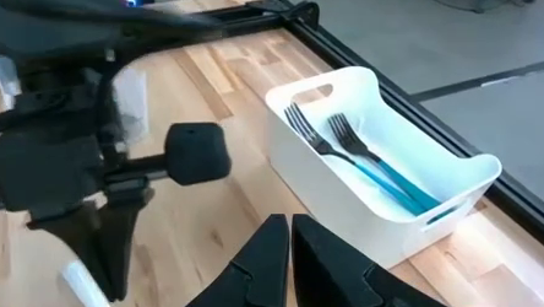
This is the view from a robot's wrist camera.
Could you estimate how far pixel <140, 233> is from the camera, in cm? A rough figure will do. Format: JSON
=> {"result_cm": 36}
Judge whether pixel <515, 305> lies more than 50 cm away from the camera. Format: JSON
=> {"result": false}
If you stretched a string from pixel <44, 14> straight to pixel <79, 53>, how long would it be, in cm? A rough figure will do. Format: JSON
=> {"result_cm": 2}
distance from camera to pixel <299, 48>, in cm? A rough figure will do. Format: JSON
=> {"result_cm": 65}
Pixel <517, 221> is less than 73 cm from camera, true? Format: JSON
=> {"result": true}
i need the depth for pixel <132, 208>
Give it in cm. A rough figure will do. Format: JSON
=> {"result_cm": 25}
